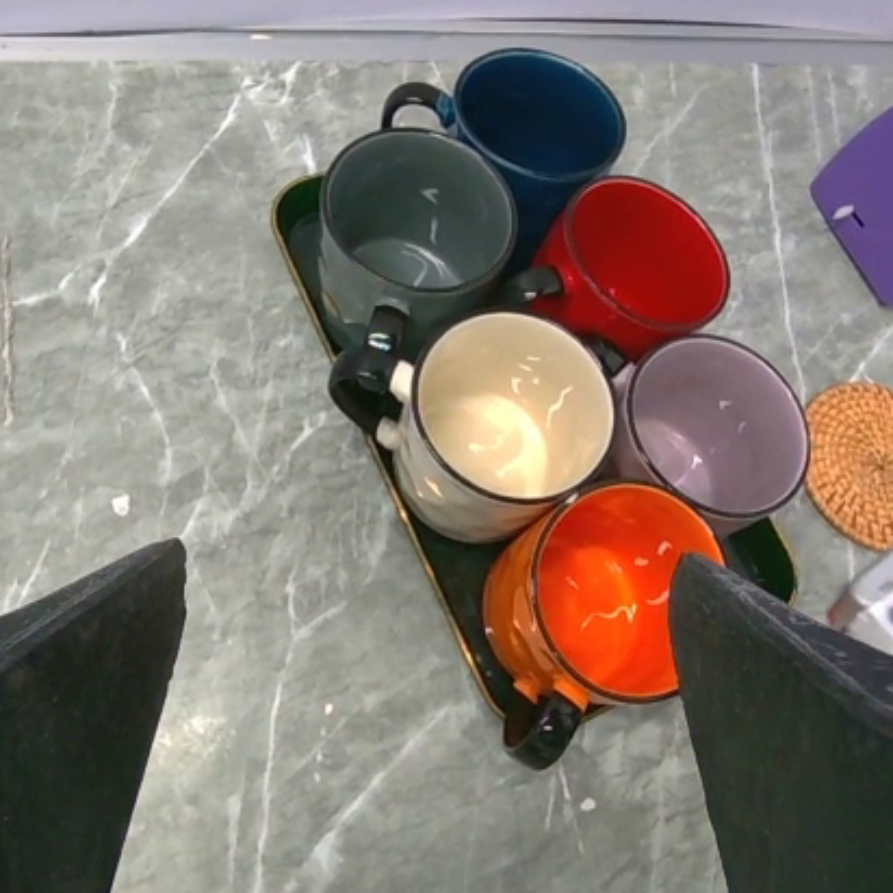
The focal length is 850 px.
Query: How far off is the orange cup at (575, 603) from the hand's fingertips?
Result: ~26.9 cm
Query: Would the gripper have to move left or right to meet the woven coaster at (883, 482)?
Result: right
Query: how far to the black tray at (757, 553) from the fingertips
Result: ~34.2 cm
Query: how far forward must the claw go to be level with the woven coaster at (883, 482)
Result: ~22.7 cm
